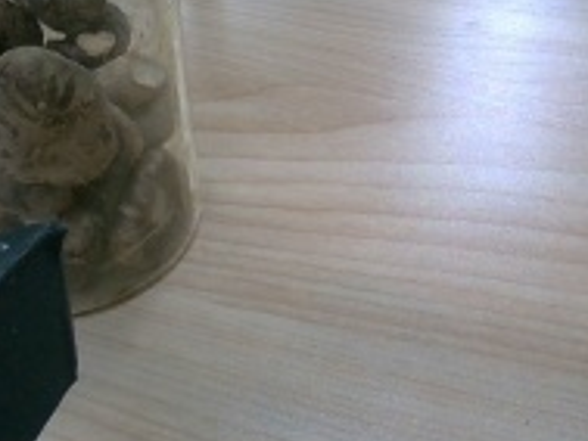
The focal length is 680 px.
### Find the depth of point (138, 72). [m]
0.124 m

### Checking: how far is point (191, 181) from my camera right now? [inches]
6.2 in

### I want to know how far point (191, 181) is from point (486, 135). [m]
0.088 m

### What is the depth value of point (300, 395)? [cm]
13.6 cm

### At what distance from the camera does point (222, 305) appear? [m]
0.151 m

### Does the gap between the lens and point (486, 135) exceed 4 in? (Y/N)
Y

